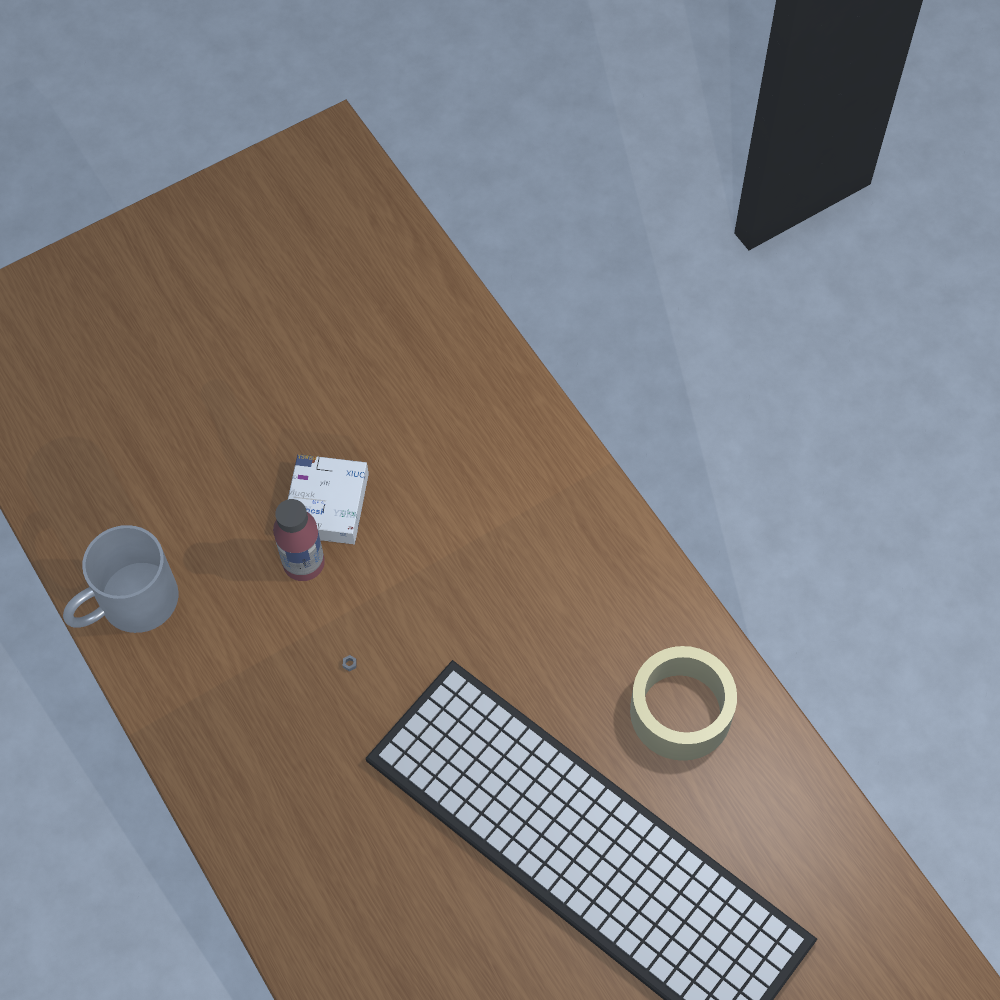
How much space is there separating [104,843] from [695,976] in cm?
128.0

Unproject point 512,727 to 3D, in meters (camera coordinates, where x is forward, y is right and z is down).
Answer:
(1.722, 0.012, 0.219)

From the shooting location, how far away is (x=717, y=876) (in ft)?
5.429

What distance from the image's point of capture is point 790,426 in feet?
9.670

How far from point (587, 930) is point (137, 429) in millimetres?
707

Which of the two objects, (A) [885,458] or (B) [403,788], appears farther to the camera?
(A) [885,458]

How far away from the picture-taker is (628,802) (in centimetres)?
169.0

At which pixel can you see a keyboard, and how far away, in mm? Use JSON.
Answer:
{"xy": [587, 847], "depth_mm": 1671}

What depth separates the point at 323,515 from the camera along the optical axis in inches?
71.50

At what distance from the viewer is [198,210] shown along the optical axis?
2.021 metres

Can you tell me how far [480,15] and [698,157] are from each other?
514 millimetres

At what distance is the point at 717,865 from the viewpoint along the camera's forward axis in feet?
5.451

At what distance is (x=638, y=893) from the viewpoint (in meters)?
1.647

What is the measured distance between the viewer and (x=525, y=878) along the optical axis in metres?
1.658

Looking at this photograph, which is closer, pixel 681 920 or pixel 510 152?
pixel 681 920

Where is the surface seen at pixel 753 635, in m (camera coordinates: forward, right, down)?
(2.781, 0.394, 0.210)

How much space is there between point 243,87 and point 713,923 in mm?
2111
